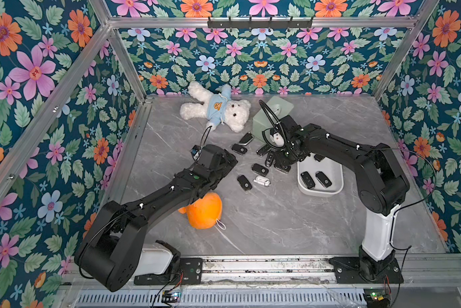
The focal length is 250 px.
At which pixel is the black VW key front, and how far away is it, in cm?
(245, 185), 91.9 cm
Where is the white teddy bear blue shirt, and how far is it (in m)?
(220, 109), 1.067 m
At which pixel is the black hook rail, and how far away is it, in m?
(271, 24), 0.934 m
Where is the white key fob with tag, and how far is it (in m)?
(265, 182), 0.931 m
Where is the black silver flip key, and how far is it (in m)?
(248, 138), 1.047 m
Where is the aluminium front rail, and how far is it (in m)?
(272, 270), 0.762 m
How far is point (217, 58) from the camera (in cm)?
109.9
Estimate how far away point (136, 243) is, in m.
0.431
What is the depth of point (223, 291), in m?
0.722
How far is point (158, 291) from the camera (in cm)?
71.4
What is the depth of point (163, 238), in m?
0.819
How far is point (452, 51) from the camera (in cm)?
81.3
